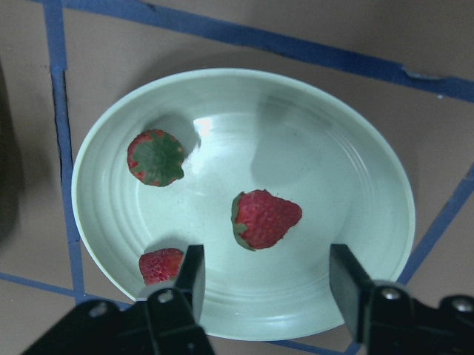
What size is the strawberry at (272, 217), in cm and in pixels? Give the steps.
True size: about 4.3 cm
Opposite edges: (233, 224), (301, 212)
Size in the image = sqrt((301 - 233)^2 + (224 - 212)^2) = 69 px
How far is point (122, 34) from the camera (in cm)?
17.5
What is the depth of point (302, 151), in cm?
19.2
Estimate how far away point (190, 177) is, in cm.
21.1
